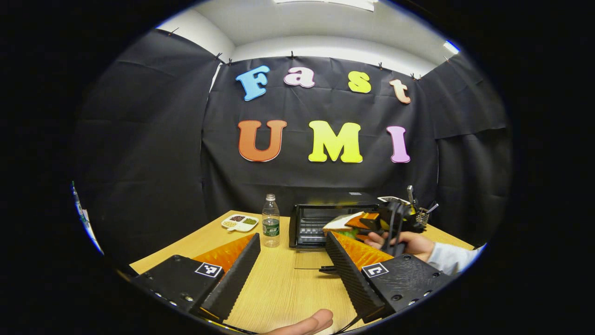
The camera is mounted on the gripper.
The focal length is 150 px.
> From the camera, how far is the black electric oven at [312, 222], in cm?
~56.2 centimeters
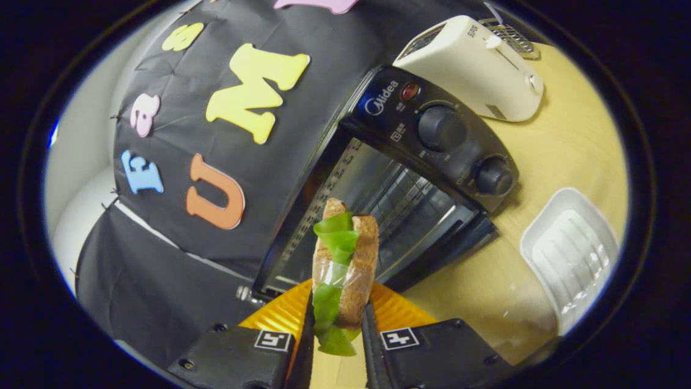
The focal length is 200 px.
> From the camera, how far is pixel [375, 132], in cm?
~12.3 centimeters
